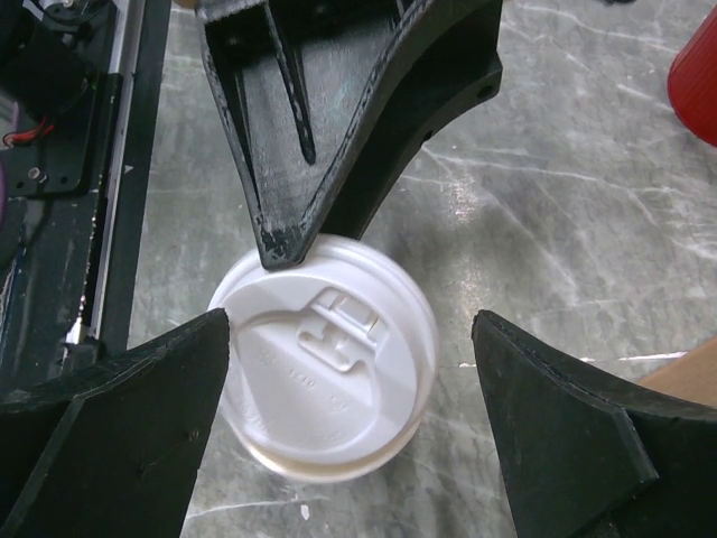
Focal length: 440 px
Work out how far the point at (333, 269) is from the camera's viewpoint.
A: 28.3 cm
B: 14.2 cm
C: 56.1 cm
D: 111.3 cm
B
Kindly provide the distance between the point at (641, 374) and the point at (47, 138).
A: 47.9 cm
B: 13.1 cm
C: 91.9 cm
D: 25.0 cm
A
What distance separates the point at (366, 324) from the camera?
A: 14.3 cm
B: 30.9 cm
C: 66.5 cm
A
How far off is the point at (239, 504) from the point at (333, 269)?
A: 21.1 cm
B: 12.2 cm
A
